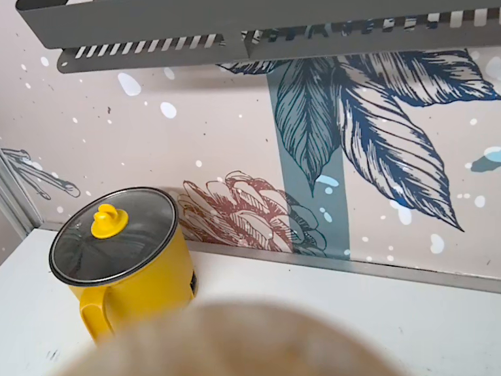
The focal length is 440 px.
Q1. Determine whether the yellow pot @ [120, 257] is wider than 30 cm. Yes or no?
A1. No.

